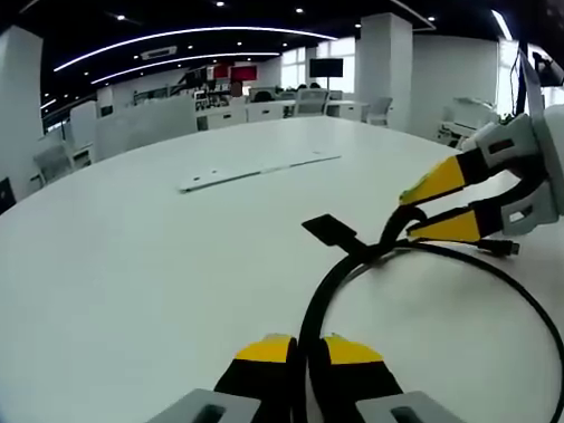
Give the pixel coordinates of a black Velcro strap.
Answer:
(x=328, y=230)
Which is the more distant of pixel (x=231, y=250) and the flat white strip?
Answer:
flat white strip
Guess how far pixel (x=376, y=364) is from the lens. Use mm. Just the number.
Answer:
71
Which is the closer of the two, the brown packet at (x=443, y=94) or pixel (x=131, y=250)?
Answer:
Not in frame.
Where in the image can you see the white round table?
Answer:
(x=130, y=285)
